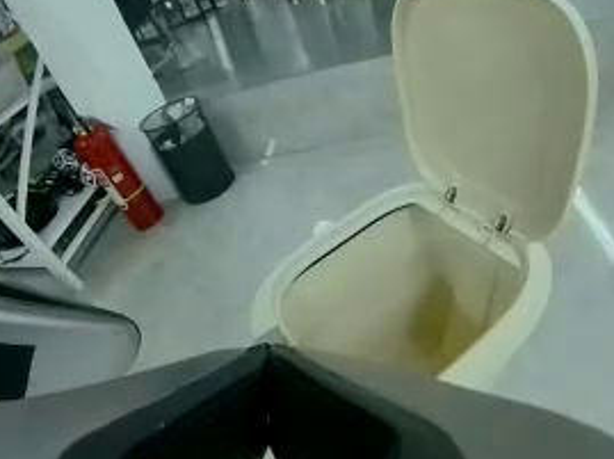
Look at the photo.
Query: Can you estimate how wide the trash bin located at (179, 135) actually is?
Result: around 20.2 cm
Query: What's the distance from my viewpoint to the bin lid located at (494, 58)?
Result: around 23.3 cm
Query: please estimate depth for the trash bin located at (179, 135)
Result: around 116.3 cm
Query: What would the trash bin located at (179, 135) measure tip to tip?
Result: around 39.6 cm
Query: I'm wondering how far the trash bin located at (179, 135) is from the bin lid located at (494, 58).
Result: around 106.1 cm
